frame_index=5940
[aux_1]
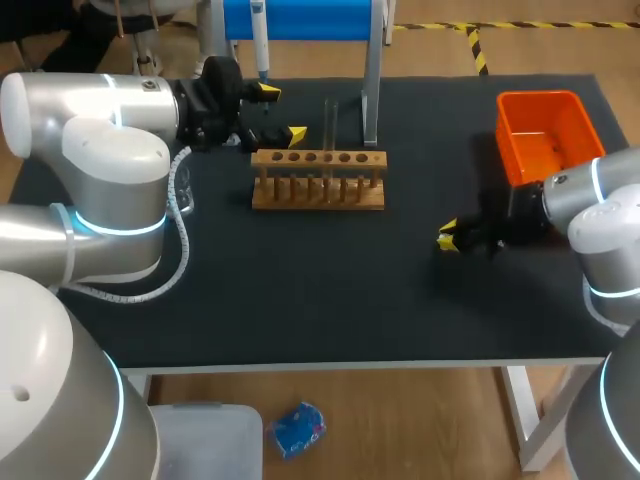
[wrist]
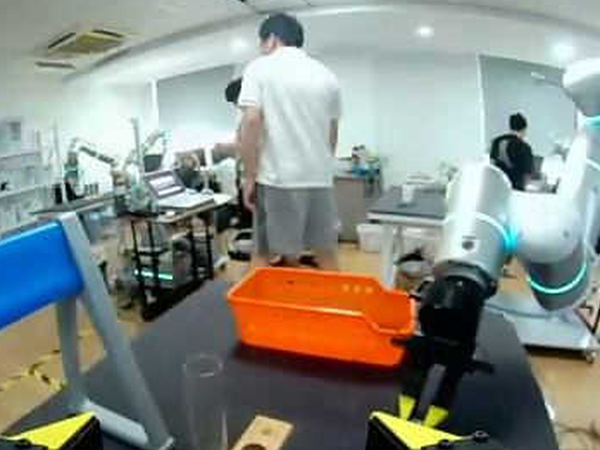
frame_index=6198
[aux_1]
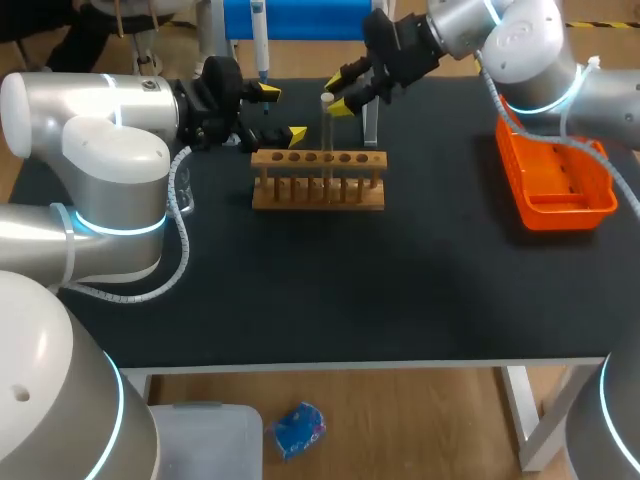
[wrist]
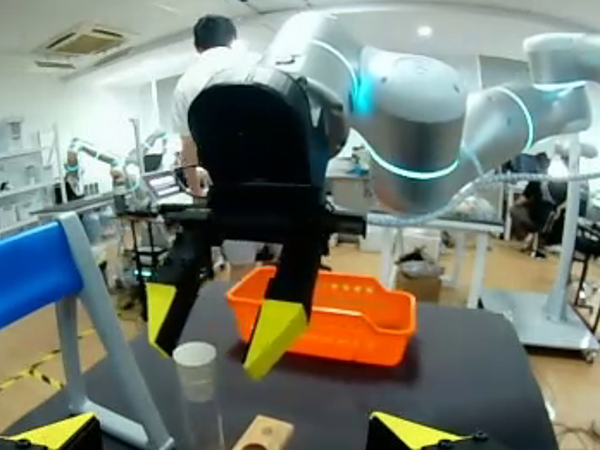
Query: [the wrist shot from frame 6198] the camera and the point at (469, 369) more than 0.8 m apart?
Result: no
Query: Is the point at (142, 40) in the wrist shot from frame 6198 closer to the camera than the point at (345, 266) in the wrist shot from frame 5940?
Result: no
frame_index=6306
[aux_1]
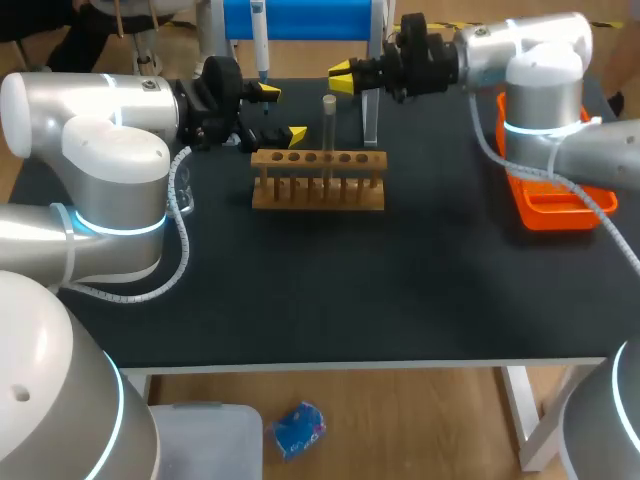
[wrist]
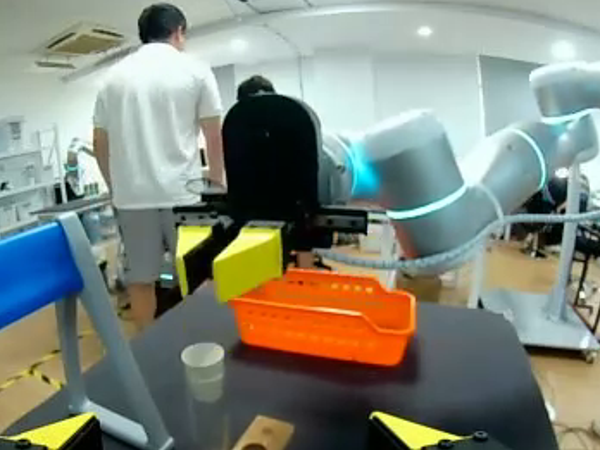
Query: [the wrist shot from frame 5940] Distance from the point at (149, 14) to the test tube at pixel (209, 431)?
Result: 4.01 m
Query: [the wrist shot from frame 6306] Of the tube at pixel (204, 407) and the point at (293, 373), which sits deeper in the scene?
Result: the point at (293, 373)
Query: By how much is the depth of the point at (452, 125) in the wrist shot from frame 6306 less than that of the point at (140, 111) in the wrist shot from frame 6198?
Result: 1.02 m
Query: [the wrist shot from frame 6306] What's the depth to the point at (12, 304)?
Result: 0.22 m
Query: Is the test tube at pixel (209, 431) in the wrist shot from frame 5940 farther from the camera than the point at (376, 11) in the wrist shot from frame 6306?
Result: no
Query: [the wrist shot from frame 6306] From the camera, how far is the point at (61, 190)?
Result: 4.17 m
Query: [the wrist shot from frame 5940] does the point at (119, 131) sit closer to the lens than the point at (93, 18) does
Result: no
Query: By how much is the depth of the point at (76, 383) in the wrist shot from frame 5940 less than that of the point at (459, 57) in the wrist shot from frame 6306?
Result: 4.17 m
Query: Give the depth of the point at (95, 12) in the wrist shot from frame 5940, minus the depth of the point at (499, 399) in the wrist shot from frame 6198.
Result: 2.25 m
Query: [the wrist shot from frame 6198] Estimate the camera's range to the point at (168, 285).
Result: 0.21 m
